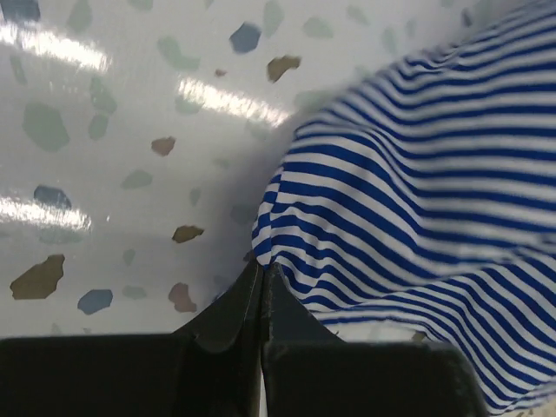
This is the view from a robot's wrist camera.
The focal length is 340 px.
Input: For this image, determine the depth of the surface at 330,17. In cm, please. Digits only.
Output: 17.3
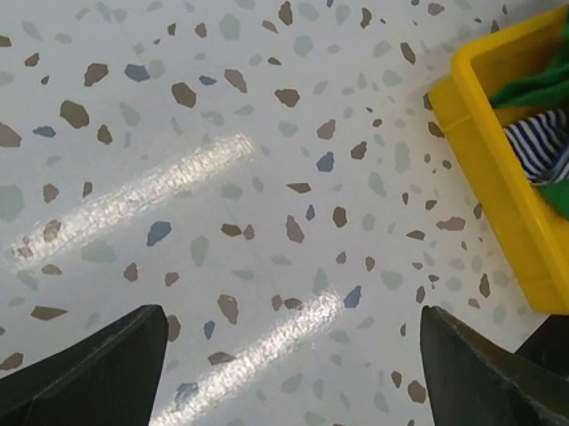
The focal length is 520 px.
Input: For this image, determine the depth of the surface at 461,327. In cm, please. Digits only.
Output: 11.8
